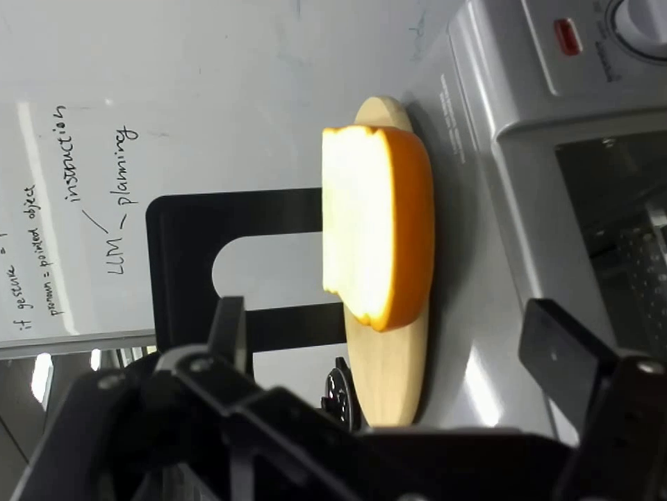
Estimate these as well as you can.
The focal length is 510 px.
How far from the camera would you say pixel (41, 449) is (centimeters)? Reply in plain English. Its depth is about 8.4 cm.
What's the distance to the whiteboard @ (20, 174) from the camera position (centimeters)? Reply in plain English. 90.0 cm from the camera.
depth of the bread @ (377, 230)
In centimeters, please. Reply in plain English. The camera is 23.8 cm from the bread @ (377, 230).
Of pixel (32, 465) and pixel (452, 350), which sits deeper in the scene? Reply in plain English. pixel (452, 350)
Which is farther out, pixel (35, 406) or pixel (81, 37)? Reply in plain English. Pixel (35, 406).
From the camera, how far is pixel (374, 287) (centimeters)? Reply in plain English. Close to 24.6 cm.
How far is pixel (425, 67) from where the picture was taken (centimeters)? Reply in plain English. Maybe 27.8 cm.
